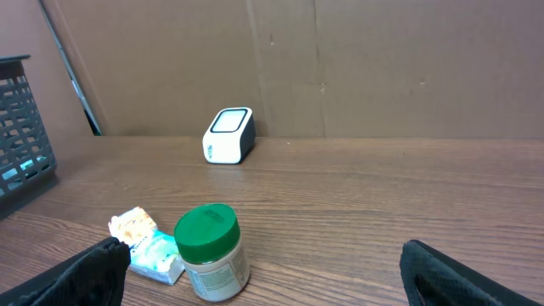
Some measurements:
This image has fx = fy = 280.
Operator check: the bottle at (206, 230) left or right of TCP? left
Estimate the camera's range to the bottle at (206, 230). 273 millimeters
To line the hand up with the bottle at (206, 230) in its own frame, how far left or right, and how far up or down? 63 millimeters left / 114 millimeters down
